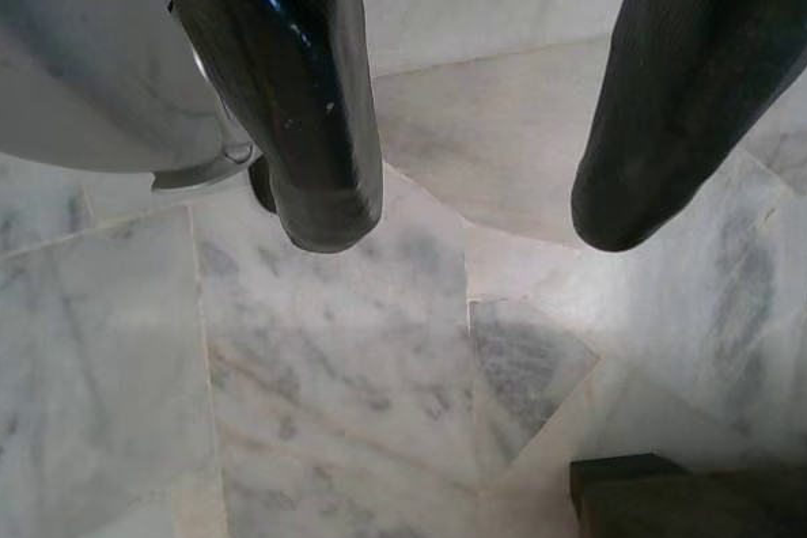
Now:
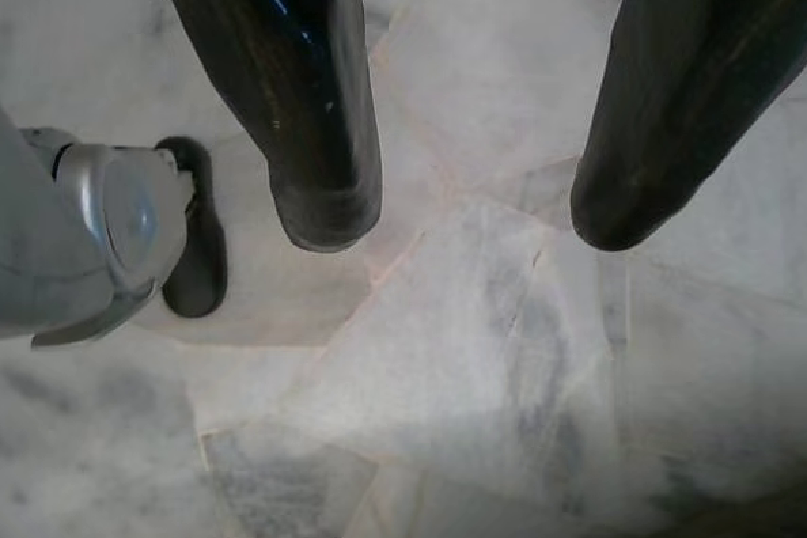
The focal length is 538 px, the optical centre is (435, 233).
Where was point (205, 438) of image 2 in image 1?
[472, 303]
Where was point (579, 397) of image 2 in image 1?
[771, 340]
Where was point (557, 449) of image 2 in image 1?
[743, 378]
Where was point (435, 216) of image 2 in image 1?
hidden
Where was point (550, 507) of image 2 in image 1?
[724, 423]
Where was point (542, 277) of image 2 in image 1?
[770, 232]
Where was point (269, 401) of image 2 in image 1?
[528, 285]
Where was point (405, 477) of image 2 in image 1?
[619, 371]
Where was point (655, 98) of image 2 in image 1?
on the gripper
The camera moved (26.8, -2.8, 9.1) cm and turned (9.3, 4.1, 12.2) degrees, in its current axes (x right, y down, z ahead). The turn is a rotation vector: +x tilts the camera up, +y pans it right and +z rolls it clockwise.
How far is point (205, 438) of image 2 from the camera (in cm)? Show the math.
Match in image 1: (472, 303)
Lens distortion: small
With the camera's turn undone = (472, 303) rotated by (-9.3, -4.1, -12.2) degrees = (458, 388)
Disparity in x = 458 - 205 = 253 px
Pixels from centre = 458 - 435 = 23 px
Depth = (focal length × move right - pixels from centre × move ahead) / disparity = (538 × 26.8 - 23 × 9.1) / 253 = (14418.4 - 209.3) / 253 = 14209.1 / 253 = 56.2 cm
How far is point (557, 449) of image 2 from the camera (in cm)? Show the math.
Match in image 1: (743, 378)
Lens distortion: small
With the camera's turn undone = (743, 378) rotated by (-9.3, -4.1, -12.2) degrees = (740, 401)
Disparity in x = 740 - 557 = 183 px
Pixels from centre = 740 - 435 = 305 px
Depth = (focal length × move right - pixels from centre × move ahead) / disparity = (538 × 26.8 - 305 × 9.1) / 183 = (14418.4 - 2775.5) / 183 = 11642.9 / 183 = 63.6 cm
